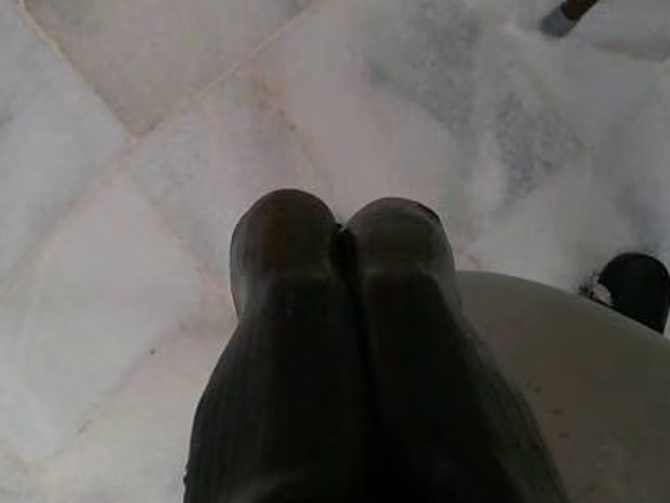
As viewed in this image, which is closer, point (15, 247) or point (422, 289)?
point (422, 289)

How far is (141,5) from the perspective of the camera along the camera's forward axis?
2.000ft

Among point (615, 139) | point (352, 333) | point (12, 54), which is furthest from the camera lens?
point (615, 139)

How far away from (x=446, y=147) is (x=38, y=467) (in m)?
0.49

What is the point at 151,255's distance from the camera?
0.62 meters

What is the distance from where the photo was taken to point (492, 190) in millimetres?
651

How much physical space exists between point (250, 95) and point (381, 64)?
5.07 inches

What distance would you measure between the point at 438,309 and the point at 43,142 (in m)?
0.62

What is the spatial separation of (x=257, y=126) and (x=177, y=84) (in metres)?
0.09

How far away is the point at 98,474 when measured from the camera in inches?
24.72

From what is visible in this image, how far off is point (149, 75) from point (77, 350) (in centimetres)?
26.9

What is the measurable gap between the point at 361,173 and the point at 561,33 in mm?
237

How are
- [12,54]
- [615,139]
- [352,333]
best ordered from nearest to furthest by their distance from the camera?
[352,333]
[12,54]
[615,139]

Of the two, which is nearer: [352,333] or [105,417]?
[352,333]

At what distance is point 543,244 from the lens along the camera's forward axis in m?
0.66

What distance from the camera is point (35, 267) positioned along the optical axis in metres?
0.61

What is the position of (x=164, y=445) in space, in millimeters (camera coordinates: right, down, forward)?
(-163, 183, 632)

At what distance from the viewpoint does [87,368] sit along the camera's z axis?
0.62 m

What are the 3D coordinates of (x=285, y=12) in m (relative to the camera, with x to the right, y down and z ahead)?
(-0.048, -0.229, 0.624)

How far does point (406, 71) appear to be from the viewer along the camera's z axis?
638 mm

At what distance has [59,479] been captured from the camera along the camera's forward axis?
62.5 cm

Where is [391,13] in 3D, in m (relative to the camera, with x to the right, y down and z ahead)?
(0.053, -0.228, 0.634)

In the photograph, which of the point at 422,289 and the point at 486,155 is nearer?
the point at 422,289
